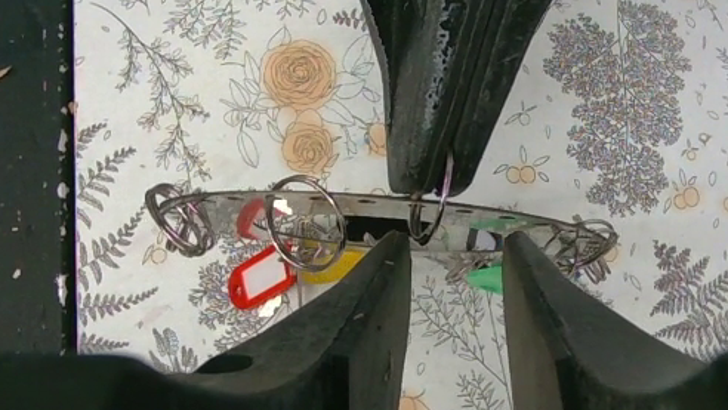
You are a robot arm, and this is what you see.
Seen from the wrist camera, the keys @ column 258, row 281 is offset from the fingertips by 10 cm left.
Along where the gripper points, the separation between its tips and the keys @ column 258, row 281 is 7 cm.
